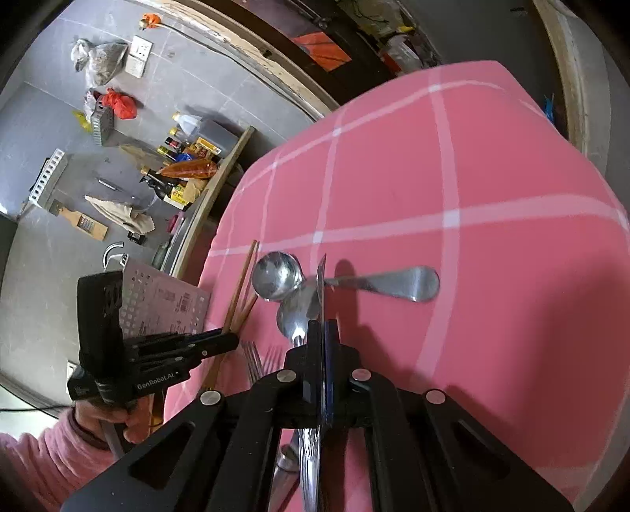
Input: From this vantage point, how far off is the spot at pixel (247, 307)? Measure in centimetres.
Output: Roughly 23.1 cm
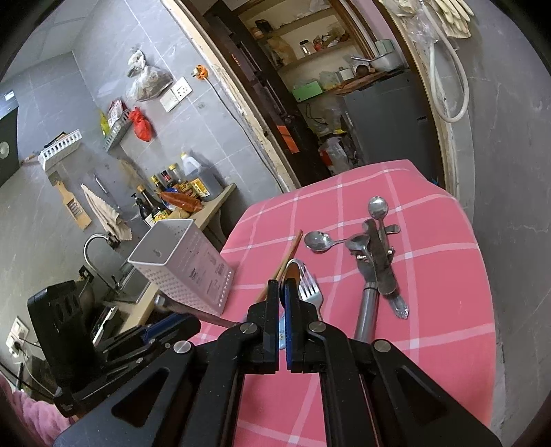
Input: From this vantage point, how far off is the spot at pixel (195, 231)? Measure in centimetres.
Output: Roughly 34.3 cm
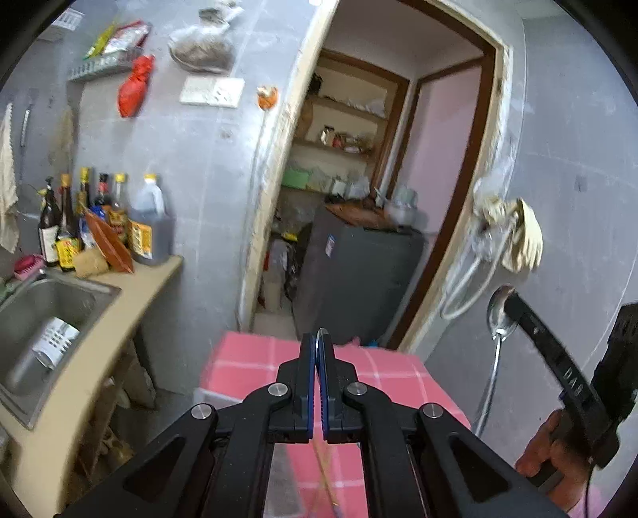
Input: From this vantage point, how far off is the spot at pixel (445, 112)? Measure in centimetres.
Output: Roughly 109.2 cm
